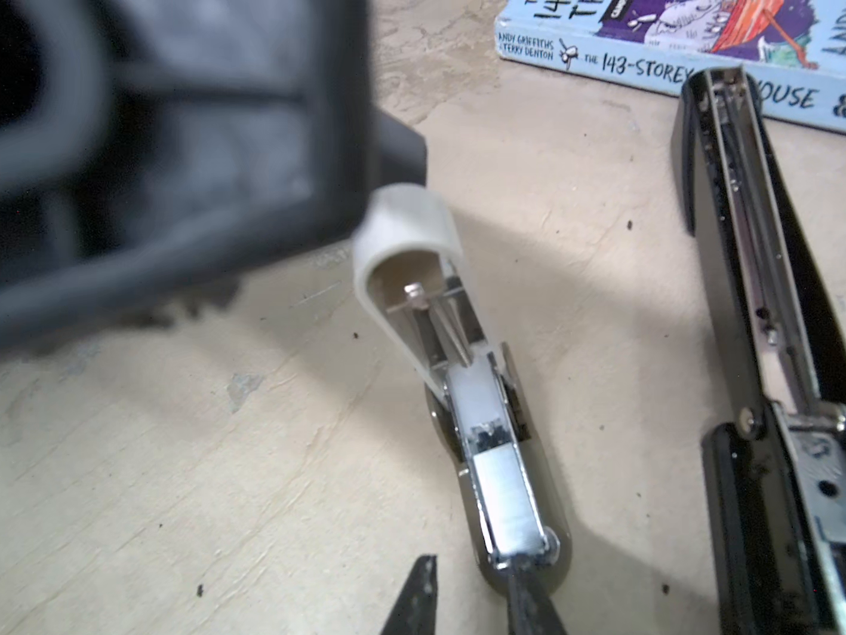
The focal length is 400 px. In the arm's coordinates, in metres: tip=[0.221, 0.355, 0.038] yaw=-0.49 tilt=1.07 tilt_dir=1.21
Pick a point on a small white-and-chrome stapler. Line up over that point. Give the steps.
Small white-and-chrome stapler: at (488, 435)
Going straight down, the gripper lands at: (487, 593)
Gap right in the image ~ 0.005 m
Gap up in the image ~ 0.035 m
Image right, in the arm's axes = (cos(yaw), sin(yaw)) = (cos(-0.49), sin(-0.49)) = (0.882, -0.471)
Image up, in the arm's axes = (-sin(yaw), cos(yaw)) = (0.471, 0.882)
Move = gap right * image right + gap up * image up = 0.005 * (0.882, -0.471) + 0.035 * (0.471, 0.882) = (0.021, 0.029) m
Target = tip + move = (0.221, 0.355) + (0.021, 0.029) = (0.242, 0.384) m
Length of the move = sqrt(0.021**2 + 0.029**2) = 0.036 m
Already lined up (within 0.02 m)? 0.036 >= 0.02, so no
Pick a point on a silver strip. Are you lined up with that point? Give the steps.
Silver strip: at (504, 496)
Going straight down, the gripper lands at: (487, 593)
Gap right in the image ~ 0.009 m
Gap up in the image ~ 0.019 m
Image right, in the arm's axes = (cos(yaw), sin(yaw)) = (cos(-0.49), sin(-0.49)) = (0.882, -0.471)
Image up, in the arm's axes = (-sin(yaw), cos(yaw)) = (0.471, 0.882)
Move = gap right * image right + gap up * image up = 0.009 * (0.882, -0.471) + 0.019 * (0.471, 0.882) = (0.017, 0.013) m
Target = tip + move = (0.221, 0.355) + (0.017, 0.013) = (0.238, 0.368) m
Length of the move = sqrt(0.017**2 + 0.013**2) = 0.021 m
Lined up (within 0.02 m)? 0.021 >= 0.02, so no
